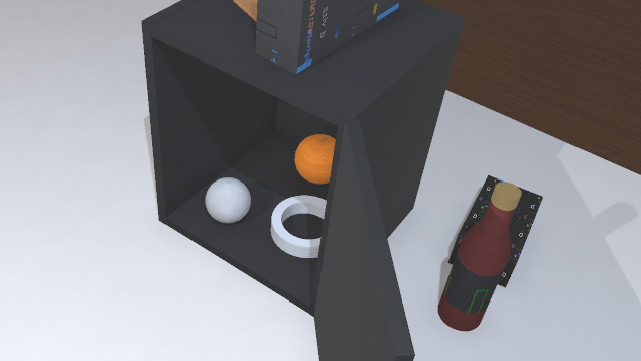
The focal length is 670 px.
The bottle near (480, 262) lies at roughly 32 in from the camera.
From where the picture was taken, point (303, 332) is about 35 in away.
Seen from the camera, point (288, 186) lies at a depth of 42 in.
The distance from the camera to point (255, 97) comes out to 41 in.
The distance between the lens and point (269, 27) is 28 in.
The vector from point (513, 161) to point (319, 305) has a length of 20 in.
In this photo, of the ball near (228, 200) and point (492, 262), the one closer to the camera is point (492, 262).
